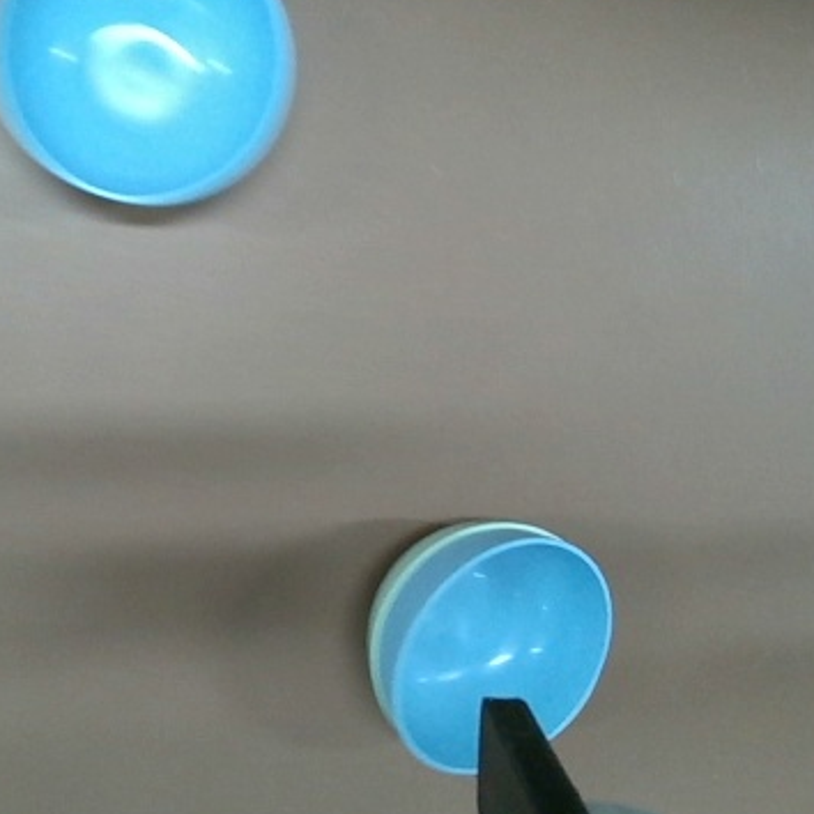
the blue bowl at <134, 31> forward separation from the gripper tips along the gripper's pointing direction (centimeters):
29.6
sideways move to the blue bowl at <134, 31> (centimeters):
left: 6.1
